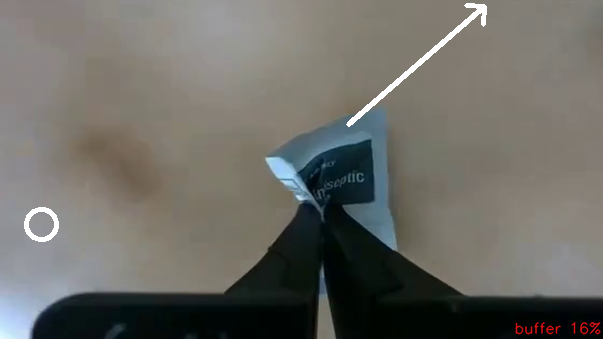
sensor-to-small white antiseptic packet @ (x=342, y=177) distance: 10.5 cm
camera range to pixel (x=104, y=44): 10.3 cm
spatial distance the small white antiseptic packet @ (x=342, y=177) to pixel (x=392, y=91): 3.0 cm
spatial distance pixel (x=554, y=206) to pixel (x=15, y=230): 17.4 cm
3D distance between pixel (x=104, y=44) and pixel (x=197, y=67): 2.9 cm
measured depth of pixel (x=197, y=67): 10.3 cm
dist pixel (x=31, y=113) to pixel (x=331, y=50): 9.5 cm
